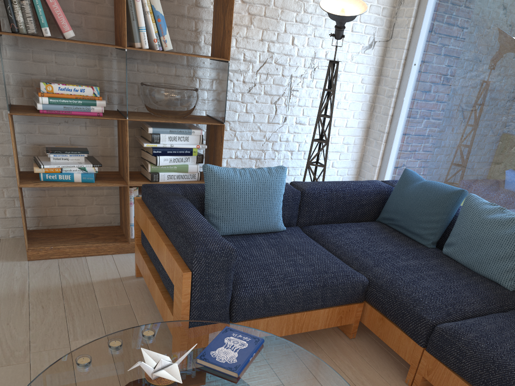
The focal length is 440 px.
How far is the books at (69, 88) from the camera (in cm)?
272.4
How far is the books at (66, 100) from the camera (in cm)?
273.7
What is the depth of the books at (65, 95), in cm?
273.9
